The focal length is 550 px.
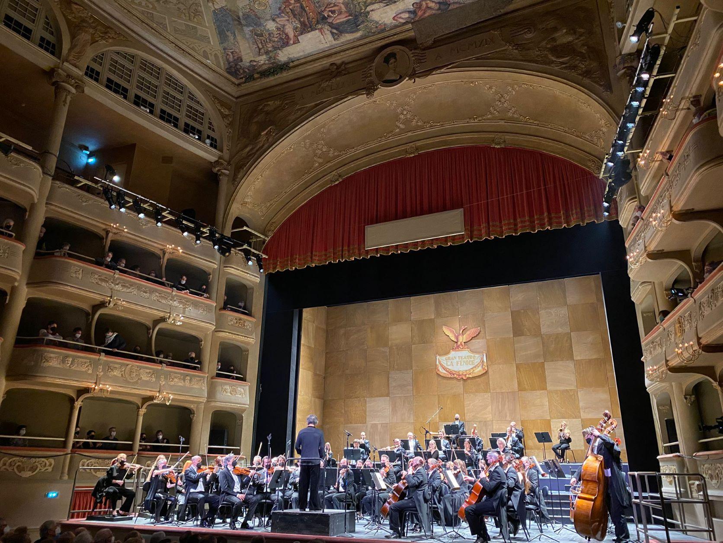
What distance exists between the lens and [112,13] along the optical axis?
48.2 ft

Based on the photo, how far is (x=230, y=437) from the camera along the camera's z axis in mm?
17641

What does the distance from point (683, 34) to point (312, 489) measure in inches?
390

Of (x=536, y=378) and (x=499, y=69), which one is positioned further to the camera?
(x=536, y=378)

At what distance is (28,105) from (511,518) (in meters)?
15.5

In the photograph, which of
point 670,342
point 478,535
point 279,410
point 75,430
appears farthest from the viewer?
point 279,410

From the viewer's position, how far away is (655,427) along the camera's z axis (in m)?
11.6

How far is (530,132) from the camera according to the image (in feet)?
51.2

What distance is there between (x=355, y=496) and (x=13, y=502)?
6.72 metres

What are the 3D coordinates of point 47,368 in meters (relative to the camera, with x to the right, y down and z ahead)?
(-6.87, 2.12, 12.02)

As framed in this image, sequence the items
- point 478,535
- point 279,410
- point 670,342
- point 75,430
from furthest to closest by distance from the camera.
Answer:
point 279,410
point 75,430
point 670,342
point 478,535

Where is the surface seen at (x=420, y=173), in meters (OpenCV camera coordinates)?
(1.79, -2.98, 16.70)

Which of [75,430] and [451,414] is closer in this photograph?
[75,430]

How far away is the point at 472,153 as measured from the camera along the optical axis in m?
16.1

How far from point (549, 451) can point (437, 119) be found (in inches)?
428

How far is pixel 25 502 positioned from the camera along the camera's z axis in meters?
10.9

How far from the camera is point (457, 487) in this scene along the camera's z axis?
25.7 ft

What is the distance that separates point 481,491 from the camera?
727 cm

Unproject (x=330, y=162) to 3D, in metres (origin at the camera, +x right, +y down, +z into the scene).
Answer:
(-1.04, -3.61, 18.23)

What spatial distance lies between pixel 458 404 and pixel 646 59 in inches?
506

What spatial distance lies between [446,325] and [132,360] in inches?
418

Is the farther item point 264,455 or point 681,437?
point 264,455

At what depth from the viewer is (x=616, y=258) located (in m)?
13.3
